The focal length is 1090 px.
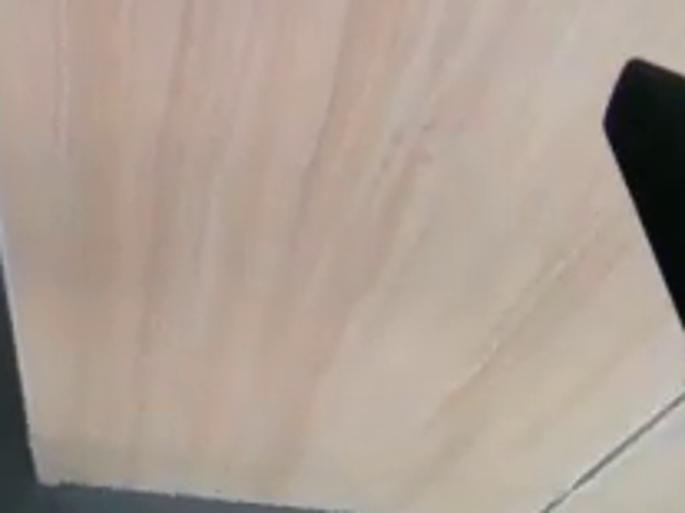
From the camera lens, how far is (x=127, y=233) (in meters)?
0.621

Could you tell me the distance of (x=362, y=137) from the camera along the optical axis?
53.3 centimetres

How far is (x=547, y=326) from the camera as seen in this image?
2.480 ft

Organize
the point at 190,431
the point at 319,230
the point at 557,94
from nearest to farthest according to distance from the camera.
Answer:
the point at 557,94 < the point at 319,230 < the point at 190,431

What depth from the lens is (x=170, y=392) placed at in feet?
2.873

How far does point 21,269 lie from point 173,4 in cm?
29.0

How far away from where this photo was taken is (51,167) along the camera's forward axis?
0.551 metres

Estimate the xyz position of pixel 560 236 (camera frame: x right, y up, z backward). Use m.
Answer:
(0.116, 0.013, -0.637)

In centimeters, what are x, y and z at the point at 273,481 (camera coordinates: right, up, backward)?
(-7.2, -22.0, -110.2)

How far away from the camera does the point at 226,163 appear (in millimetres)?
552

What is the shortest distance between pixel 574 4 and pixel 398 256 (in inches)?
9.19

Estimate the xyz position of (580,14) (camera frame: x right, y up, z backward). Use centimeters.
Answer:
(9.3, 9.8, -45.6)

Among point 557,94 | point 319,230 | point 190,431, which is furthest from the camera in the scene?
point 190,431

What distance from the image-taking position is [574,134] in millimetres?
539

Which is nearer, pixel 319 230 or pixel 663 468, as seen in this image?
pixel 319 230

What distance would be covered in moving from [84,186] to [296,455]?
0.503 metres

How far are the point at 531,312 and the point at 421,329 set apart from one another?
0.231ft

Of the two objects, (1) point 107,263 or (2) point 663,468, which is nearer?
(1) point 107,263

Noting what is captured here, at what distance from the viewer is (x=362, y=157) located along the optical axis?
0.550 m

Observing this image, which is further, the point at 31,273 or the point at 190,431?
the point at 190,431

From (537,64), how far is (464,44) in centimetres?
3.6

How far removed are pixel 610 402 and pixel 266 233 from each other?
0.373 meters

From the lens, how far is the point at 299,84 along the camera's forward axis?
0.492m
